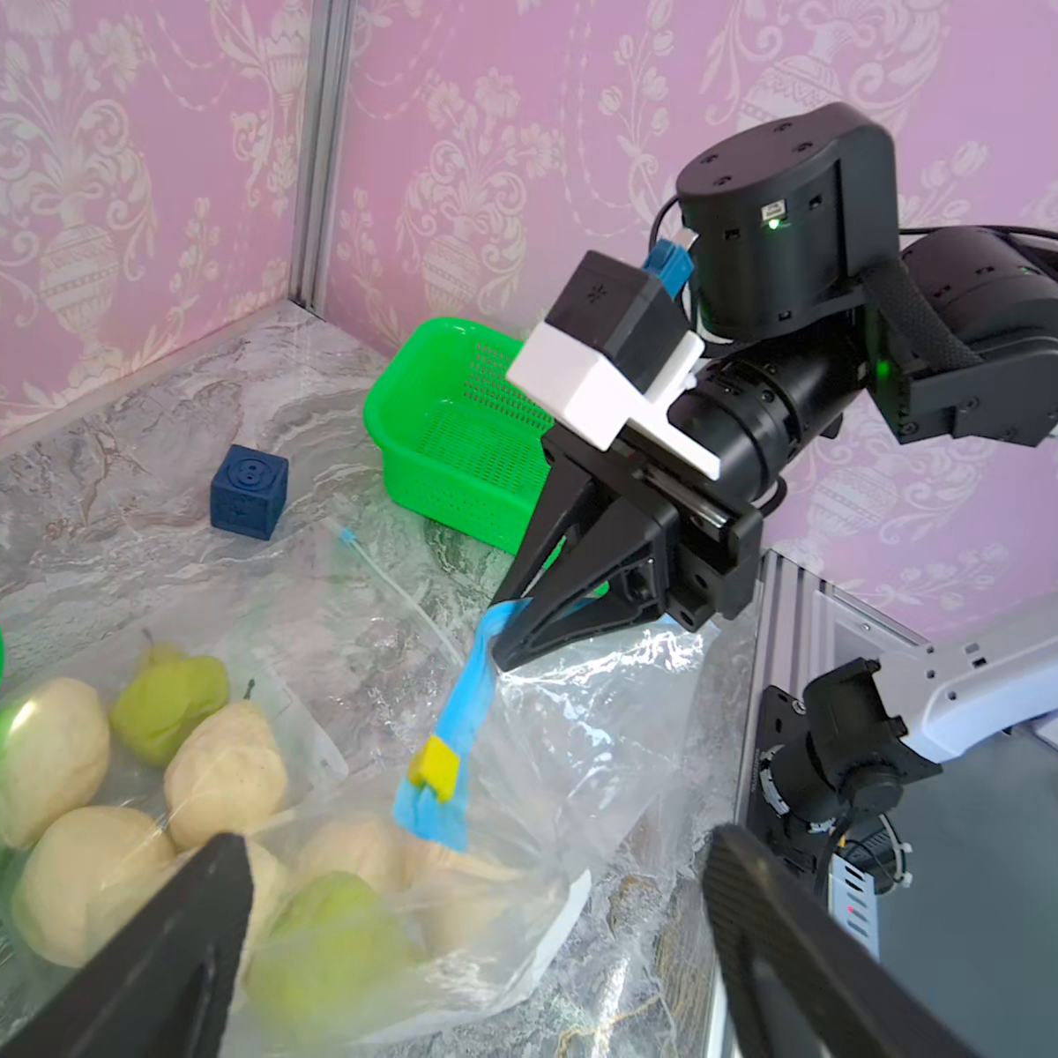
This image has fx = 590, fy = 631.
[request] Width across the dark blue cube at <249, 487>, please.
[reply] 6.2 cm or so.
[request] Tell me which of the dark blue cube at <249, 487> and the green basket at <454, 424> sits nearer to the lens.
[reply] The dark blue cube is nearer.
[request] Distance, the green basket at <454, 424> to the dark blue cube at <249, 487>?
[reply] The distance is about 29.0 cm.
